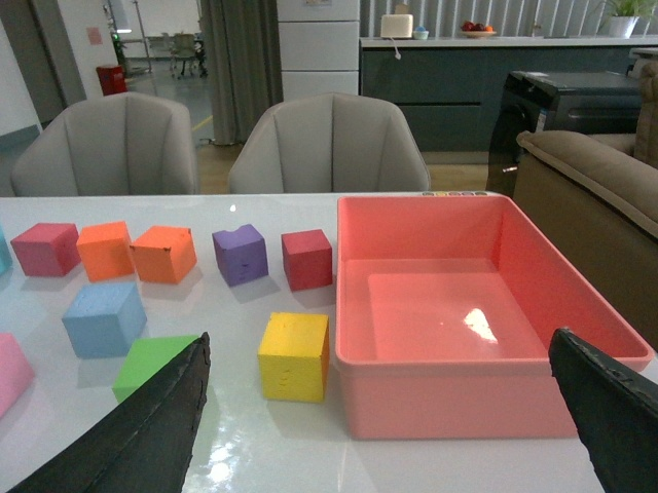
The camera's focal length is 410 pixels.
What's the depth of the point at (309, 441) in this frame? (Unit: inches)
14.6 inches
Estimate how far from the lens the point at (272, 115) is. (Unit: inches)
41.1 inches
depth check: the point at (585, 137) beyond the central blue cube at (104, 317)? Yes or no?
Yes
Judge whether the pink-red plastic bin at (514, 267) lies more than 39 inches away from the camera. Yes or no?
No
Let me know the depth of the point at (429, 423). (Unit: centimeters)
35.0 centimeters
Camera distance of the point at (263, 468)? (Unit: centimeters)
34.9 centimeters
